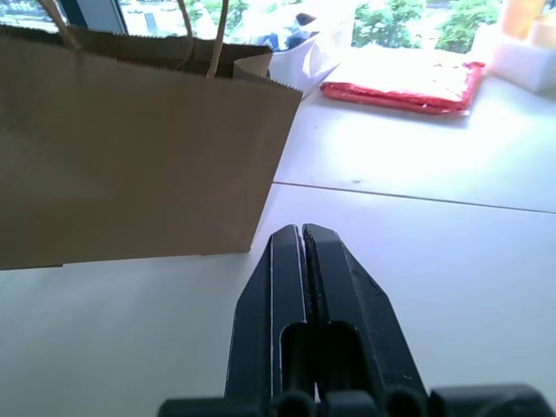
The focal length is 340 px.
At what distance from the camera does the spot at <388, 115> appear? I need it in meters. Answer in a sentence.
Seen from the camera, the spot at <388, 115> lies at a depth of 0.486 m.
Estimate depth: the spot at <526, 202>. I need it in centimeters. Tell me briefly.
The spot at <526, 202> is at a depth of 33.4 cm.
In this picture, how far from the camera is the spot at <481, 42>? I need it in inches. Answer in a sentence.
Looking through the camera, the spot at <481, 42> is about 20.8 in away.
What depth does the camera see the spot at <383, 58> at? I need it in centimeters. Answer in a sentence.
In this image, the depth of the spot at <383, 58> is roughly 56.7 cm.
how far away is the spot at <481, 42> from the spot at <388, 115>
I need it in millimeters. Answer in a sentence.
distance from the spot at <388, 115> to the spot at <481, 42> is roughly 209 mm
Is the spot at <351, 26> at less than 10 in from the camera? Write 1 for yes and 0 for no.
0
